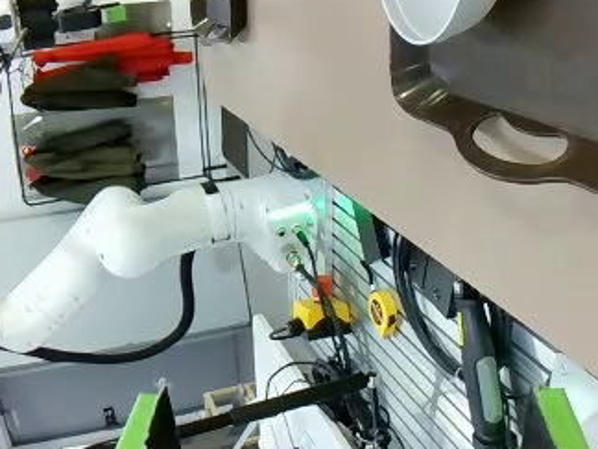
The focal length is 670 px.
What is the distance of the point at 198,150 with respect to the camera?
4.764 metres

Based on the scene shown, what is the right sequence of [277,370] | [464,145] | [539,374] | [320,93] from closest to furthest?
[464,145] → [539,374] → [320,93] → [277,370]

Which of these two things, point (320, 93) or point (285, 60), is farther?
point (285, 60)

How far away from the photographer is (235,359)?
5372mm

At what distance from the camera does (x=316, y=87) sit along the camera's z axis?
73.6cm

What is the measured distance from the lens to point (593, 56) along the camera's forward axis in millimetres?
334

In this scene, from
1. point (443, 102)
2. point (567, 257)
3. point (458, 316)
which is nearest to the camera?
point (567, 257)

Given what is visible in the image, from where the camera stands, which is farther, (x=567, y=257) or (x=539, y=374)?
(x=539, y=374)

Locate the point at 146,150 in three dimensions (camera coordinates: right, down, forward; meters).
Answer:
(-1.085, -0.523, 4.649)

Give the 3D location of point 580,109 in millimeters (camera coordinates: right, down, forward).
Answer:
(160, -66, 354)

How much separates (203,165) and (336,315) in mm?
3793

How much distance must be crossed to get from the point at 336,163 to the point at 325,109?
0.197 feet

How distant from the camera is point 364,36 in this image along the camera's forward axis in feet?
1.962

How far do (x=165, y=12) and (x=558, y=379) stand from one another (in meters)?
4.099

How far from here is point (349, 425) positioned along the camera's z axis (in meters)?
1.147

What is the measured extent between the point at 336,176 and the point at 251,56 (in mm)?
323

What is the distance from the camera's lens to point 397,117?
0.569m

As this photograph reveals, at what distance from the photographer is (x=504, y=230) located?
44.6 centimetres

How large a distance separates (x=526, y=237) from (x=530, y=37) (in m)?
0.131

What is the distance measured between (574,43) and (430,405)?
65.9cm

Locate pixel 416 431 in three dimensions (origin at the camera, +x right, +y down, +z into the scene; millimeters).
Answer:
(173, 309, 953)

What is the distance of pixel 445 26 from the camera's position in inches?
14.43

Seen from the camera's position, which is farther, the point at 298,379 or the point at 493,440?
the point at 298,379
